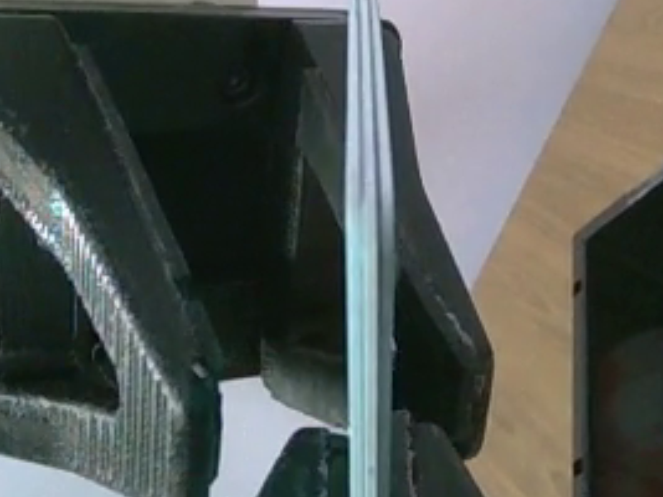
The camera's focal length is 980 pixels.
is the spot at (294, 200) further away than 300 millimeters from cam No
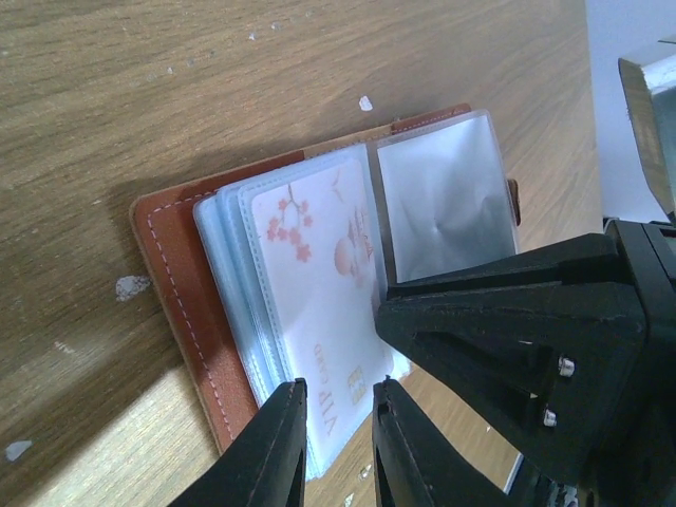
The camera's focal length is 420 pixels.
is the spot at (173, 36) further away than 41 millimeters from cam Yes
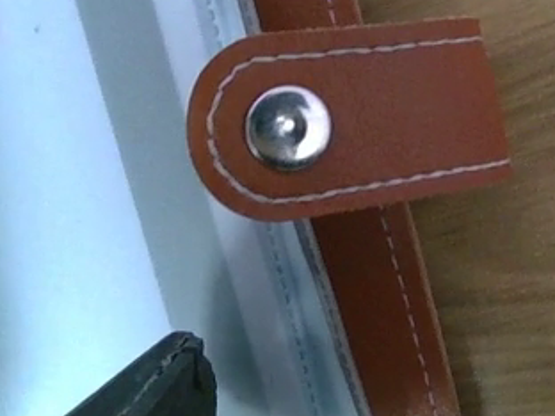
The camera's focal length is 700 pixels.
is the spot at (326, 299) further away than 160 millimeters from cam No
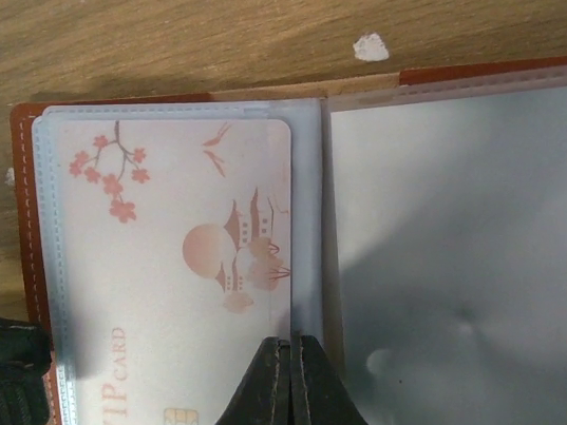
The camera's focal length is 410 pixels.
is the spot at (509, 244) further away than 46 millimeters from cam Yes
